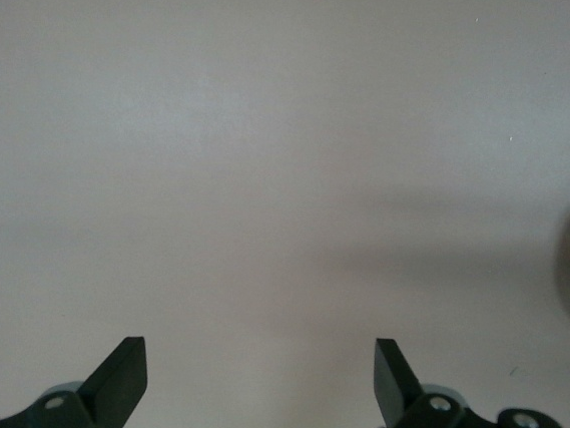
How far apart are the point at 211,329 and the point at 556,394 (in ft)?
1.91

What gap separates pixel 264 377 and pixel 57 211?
1.458ft

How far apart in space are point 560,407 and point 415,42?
0.64m

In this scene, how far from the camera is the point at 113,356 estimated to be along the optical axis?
0.13 metres

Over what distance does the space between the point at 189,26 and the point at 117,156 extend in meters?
0.23

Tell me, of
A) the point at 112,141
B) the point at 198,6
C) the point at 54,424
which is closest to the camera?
the point at 54,424

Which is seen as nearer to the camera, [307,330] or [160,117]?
[160,117]

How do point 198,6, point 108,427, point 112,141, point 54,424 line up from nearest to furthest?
1. point 54,424
2. point 108,427
3. point 198,6
4. point 112,141

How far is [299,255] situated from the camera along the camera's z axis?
624mm

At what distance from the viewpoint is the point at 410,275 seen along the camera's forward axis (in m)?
0.62

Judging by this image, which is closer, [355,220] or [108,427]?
[108,427]

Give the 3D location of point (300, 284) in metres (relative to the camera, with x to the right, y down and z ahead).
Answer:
(0.024, 0.114, 0.632)

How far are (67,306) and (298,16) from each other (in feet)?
1.98

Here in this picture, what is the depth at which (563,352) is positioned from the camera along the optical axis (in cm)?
62.5

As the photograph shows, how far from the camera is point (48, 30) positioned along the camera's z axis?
1.945ft

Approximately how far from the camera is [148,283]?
647 millimetres

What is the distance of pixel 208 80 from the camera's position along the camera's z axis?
59.0cm

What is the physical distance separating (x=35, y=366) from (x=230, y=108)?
0.57 m

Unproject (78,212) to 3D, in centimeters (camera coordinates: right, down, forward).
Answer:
(-34.0, -0.2, 63.5)

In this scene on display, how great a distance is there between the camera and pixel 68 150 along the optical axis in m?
0.62

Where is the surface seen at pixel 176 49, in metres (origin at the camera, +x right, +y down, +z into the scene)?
(-0.164, -0.249, 0.586)

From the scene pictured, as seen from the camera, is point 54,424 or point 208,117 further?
point 208,117

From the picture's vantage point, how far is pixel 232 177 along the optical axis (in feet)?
2.00
